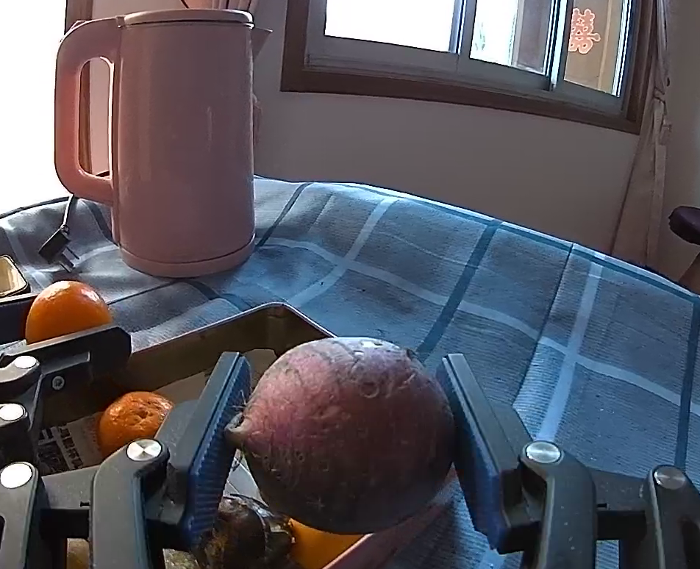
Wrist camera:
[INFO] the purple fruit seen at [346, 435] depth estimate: 3.3 inches
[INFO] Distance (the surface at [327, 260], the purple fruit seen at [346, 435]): 12.8 inches
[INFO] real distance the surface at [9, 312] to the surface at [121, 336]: 2.1 inches
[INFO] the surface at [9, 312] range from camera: 5.7 inches
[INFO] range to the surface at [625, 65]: 66.8 inches
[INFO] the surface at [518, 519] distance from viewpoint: 2.6 inches
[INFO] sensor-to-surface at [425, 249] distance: 15.4 inches
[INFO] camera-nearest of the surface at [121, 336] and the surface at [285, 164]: the surface at [121, 336]
